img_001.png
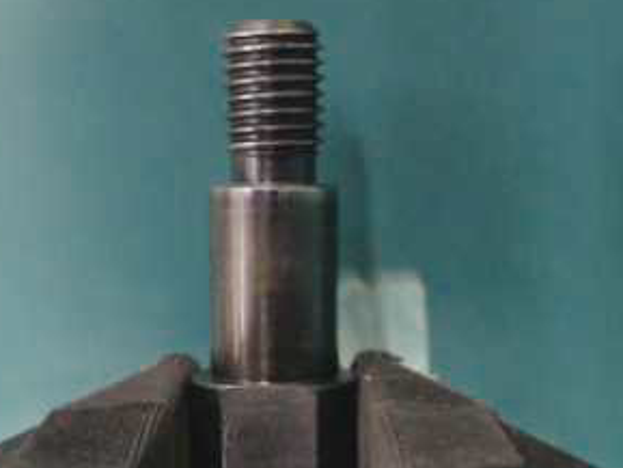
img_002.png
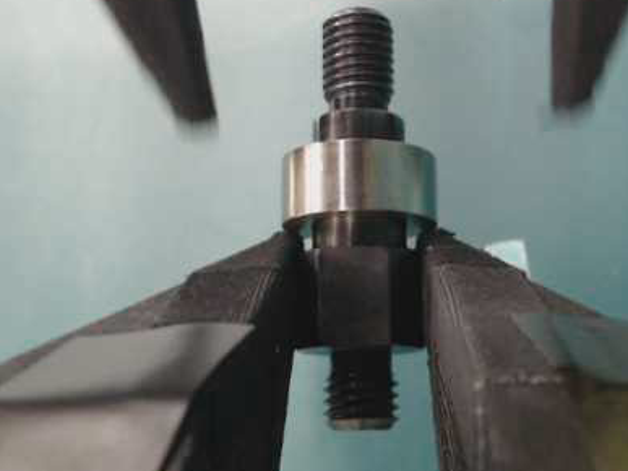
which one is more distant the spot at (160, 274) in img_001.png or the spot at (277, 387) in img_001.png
the spot at (160, 274) in img_001.png

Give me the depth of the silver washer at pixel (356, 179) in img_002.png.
15.3 cm

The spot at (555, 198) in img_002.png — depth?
23.3 cm

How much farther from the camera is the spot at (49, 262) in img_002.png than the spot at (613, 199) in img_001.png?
7.9 cm

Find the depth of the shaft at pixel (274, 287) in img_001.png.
15.3 cm

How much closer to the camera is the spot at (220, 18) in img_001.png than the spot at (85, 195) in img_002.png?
8.8 cm

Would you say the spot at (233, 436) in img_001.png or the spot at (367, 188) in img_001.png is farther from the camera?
the spot at (367, 188) in img_001.png

